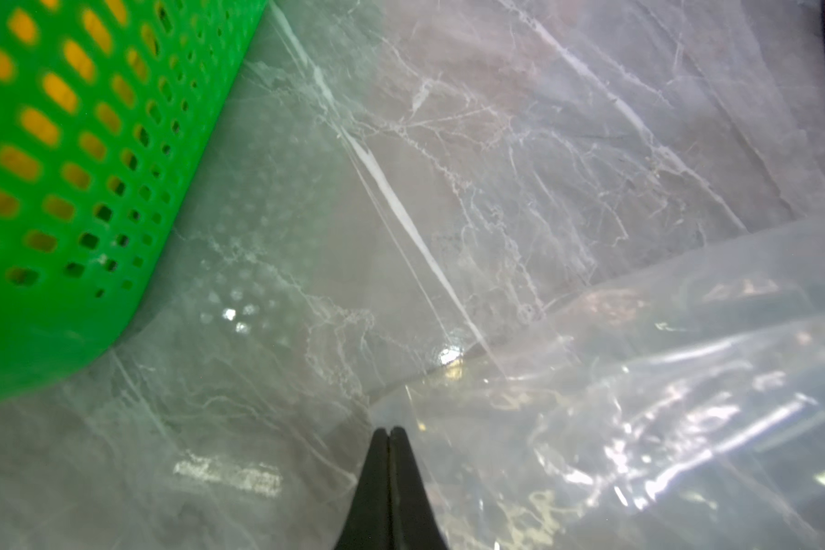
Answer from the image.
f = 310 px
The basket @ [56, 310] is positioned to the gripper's left.
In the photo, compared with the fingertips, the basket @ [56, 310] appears higher.
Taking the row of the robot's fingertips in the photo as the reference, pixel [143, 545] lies below it.
